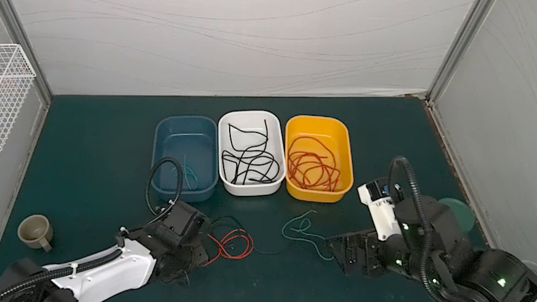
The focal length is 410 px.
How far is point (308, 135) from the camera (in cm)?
113.7
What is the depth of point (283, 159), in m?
1.01
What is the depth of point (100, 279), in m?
0.52
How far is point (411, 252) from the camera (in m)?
0.54
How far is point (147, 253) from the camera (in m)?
0.62
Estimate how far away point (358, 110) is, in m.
1.21
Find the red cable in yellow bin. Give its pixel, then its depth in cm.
(312, 165), 107.0 cm
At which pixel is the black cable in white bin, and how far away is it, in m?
(248, 160), 1.069 m
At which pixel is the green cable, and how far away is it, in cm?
(308, 242), 93.2 cm
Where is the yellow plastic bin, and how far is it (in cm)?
(319, 150), 111.3 cm
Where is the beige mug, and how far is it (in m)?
(35, 231), 0.934 m
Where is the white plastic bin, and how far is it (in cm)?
(251, 162), 106.9 cm
